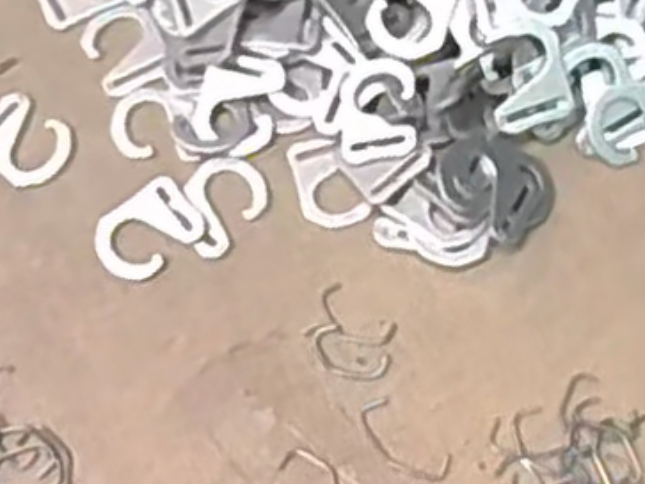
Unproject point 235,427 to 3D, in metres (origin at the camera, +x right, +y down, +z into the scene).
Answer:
(-0.035, 0.075, 0.481)

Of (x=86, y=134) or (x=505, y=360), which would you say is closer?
(x=505, y=360)

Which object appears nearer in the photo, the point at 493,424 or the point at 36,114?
the point at 493,424

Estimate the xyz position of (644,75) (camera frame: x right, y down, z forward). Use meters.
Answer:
(0.138, -0.071, 0.509)

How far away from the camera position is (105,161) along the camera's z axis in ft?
1.758

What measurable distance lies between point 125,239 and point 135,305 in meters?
0.030

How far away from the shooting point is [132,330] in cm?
50.3

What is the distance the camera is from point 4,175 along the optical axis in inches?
21.11

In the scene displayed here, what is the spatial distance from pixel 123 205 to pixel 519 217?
169mm

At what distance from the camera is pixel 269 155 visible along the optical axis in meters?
0.525

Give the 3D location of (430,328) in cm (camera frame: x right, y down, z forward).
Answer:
(4.5, 3.6, 49.0)

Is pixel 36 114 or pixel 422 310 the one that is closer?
pixel 422 310

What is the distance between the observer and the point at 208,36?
0.533 m

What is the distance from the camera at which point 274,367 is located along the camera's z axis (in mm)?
490

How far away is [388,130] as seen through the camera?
50.5cm

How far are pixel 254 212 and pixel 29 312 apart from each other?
10.3 centimetres

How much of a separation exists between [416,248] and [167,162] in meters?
0.117

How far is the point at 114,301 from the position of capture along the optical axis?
50.9 cm

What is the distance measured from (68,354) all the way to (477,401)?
170mm

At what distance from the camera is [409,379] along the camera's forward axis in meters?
0.483

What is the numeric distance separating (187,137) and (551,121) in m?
0.159
